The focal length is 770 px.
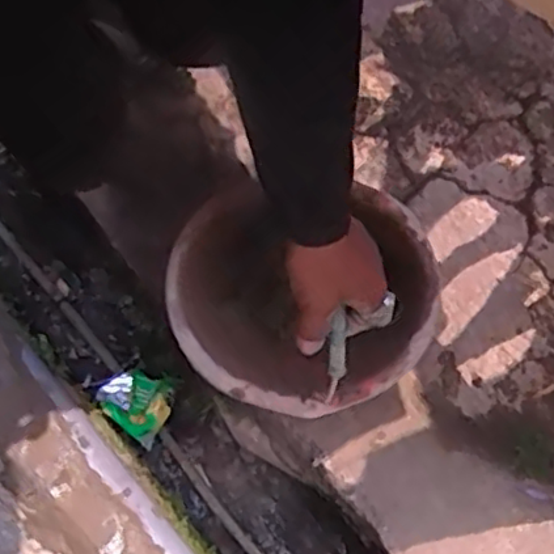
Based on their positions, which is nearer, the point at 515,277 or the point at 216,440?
the point at 515,277

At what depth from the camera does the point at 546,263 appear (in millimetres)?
1202

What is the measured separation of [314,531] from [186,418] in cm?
29.5

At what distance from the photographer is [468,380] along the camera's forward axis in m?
1.18

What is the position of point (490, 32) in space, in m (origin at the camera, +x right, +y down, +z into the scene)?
(0.358, -0.411, 1.294)

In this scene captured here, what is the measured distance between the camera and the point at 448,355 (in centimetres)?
118.9

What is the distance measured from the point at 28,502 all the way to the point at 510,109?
940mm

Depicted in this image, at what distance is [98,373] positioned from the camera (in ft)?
4.57

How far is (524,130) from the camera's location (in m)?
1.25

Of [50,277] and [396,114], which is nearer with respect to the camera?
[396,114]

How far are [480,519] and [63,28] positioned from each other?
0.96 metres

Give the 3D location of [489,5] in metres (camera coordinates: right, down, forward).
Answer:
(0.355, -0.454, 1.292)

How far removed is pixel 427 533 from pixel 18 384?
64.2cm

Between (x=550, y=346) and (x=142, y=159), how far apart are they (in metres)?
0.69

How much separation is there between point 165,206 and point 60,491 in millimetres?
440

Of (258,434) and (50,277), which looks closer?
(258,434)

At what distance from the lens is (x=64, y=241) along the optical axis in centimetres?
150.7

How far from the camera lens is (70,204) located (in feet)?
4.29

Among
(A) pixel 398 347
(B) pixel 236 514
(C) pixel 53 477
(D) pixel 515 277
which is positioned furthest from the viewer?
(B) pixel 236 514

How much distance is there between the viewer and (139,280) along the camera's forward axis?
1.24 metres

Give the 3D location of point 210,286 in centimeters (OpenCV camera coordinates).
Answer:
(-8.0, 1.1, 93.0)

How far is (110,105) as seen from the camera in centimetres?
120.0

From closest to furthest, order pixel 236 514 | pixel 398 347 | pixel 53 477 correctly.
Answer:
1. pixel 398 347
2. pixel 53 477
3. pixel 236 514
